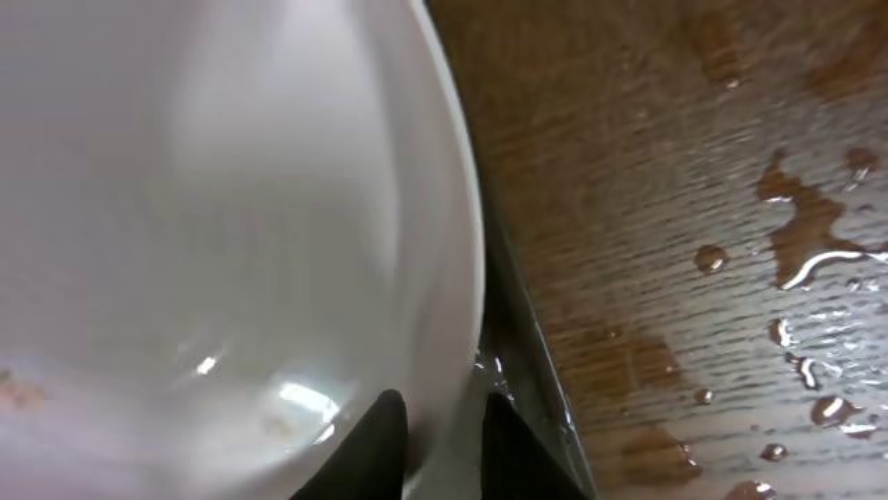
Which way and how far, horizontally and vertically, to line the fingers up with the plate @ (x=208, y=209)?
58 mm to the left and 33 mm up should do it.
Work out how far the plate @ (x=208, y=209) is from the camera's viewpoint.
Roughly 113 mm.
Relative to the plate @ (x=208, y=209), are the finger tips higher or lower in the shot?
In the shot, the finger tips appear lower than the plate @ (x=208, y=209).
